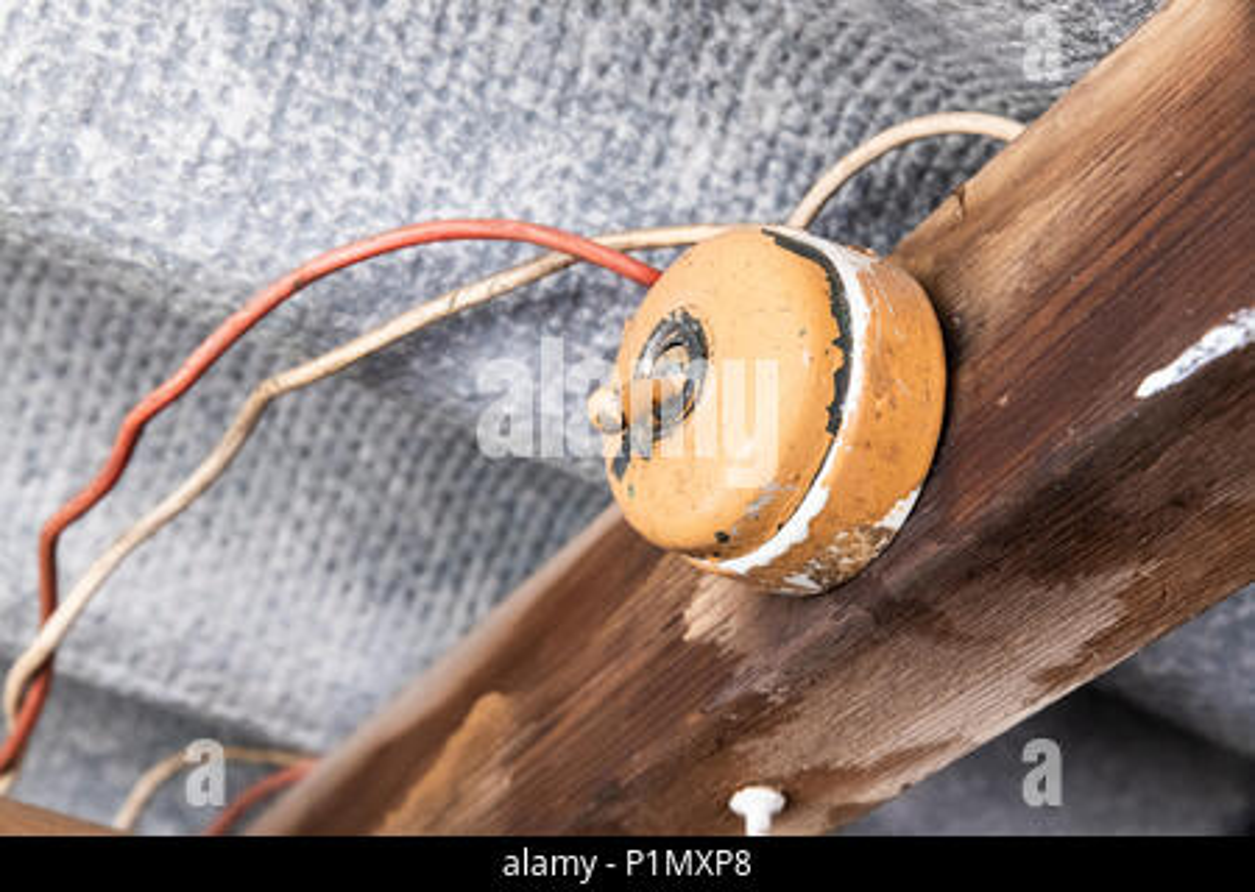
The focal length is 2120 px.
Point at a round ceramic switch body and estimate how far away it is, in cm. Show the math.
Location: (773, 408)
Endpoints: (709, 570), (840, 246)
Size in pixels = sqrt((840 - 709)^2 + (570 - 246)^2) = 349 px
Real size: about 5.8 cm
Depth = focal length * real size / size in pixels = 2120 * 5.8 / 349 = 35.2 cm
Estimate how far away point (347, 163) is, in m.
0.43
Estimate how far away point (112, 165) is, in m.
0.43
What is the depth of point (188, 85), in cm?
42.2
